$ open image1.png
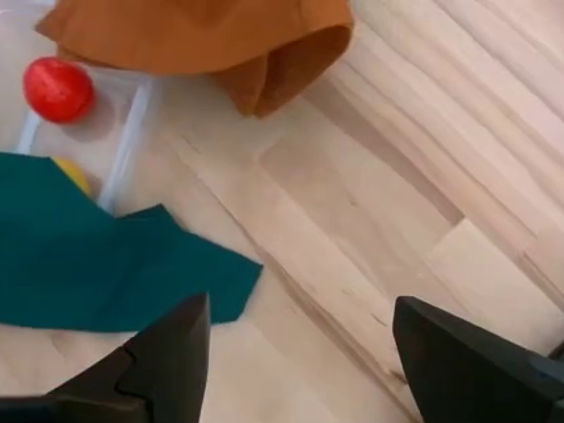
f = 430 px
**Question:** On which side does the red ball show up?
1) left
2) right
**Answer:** 1)

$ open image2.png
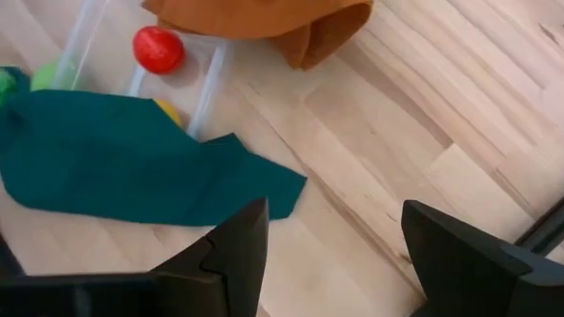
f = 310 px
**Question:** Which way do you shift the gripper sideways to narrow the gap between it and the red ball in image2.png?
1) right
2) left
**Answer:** 2)

